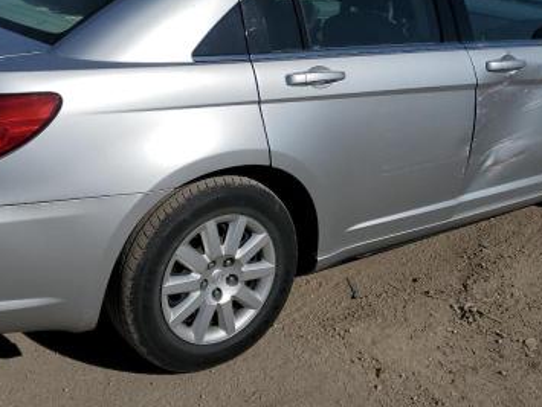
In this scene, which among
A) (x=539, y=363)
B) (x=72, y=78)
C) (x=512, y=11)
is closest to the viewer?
(x=72, y=78)

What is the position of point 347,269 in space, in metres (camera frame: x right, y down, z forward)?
(0.37, 0.31, 4.09)

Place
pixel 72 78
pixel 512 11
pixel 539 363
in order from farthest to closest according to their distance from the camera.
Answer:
pixel 512 11, pixel 539 363, pixel 72 78

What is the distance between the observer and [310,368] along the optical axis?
3249 mm

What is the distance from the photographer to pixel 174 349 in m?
3.06

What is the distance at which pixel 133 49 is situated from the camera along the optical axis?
278 centimetres

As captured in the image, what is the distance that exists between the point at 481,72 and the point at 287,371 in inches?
59.5

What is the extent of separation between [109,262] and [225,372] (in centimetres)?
70

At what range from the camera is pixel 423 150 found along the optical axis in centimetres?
350

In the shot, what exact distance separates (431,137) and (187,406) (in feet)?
4.78

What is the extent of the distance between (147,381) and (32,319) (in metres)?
0.54

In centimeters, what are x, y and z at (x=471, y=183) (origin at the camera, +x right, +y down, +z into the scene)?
(90, -9, 379)

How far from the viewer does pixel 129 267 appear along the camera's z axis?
9.33 feet

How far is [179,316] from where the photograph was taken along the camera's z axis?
3028 millimetres

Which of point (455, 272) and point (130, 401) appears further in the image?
point (455, 272)

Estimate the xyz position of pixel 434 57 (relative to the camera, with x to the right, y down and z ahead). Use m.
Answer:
(0.68, -0.61, 3.47)

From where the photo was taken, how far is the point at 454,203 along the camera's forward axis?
3763mm

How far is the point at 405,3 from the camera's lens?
352 cm

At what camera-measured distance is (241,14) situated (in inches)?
118

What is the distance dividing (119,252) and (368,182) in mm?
1074

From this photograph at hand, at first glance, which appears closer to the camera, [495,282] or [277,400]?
[277,400]

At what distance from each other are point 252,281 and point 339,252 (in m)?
0.44

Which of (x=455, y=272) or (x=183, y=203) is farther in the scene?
(x=455, y=272)
